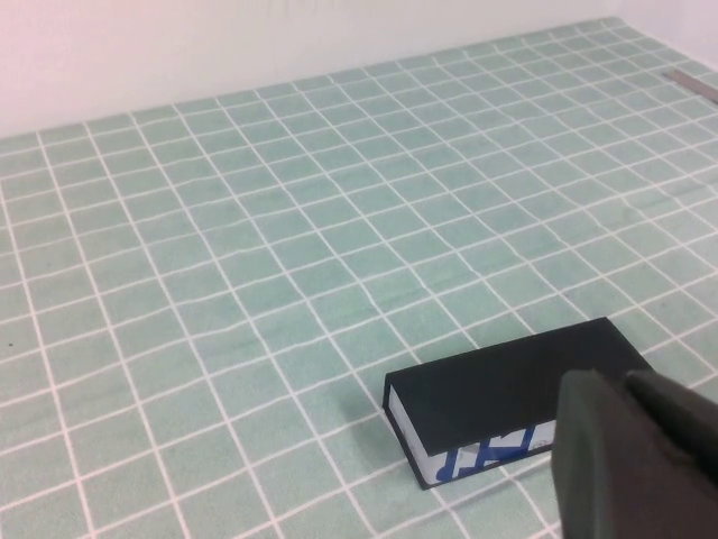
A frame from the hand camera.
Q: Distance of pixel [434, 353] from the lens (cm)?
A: 46.9 cm
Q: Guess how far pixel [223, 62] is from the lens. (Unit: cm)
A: 71.8 cm
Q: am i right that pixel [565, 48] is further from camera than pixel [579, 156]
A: Yes
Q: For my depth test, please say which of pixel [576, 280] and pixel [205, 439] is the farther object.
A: Pixel [576, 280]
